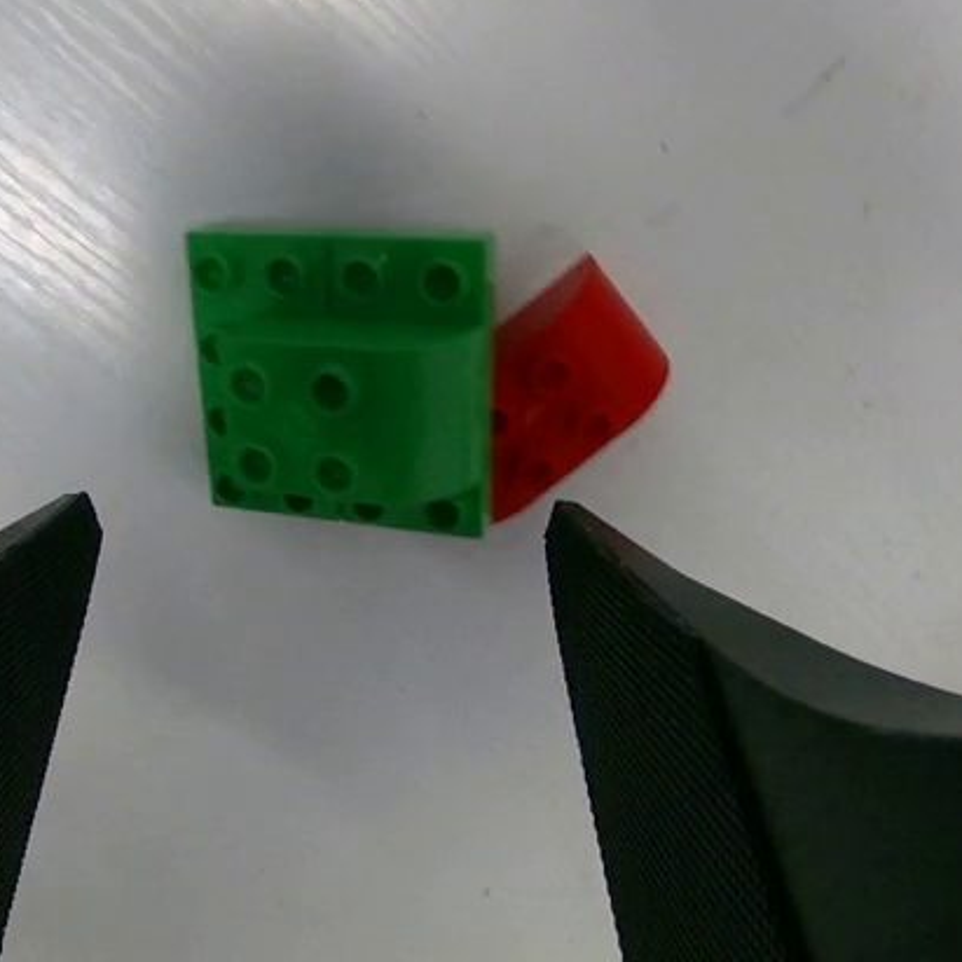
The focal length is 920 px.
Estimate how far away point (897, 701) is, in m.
0.074
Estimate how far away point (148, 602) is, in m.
0.228
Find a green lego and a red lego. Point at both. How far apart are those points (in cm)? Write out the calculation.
Green lego: pixel (345, 342), depth: about 16.5 cm
Red lego: pixel (579, 366), depth: about 18.5 cm
Offset across the image: about 4.7 cm
Depth offset = 18.5 - 16.5 = 2.0 cm
Straight-line distance = sqrt(offset across the image^2 + depth offset^2) = sqrt(4.7^2 + 2.0^2) = 5.1 cm
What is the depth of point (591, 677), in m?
0.124
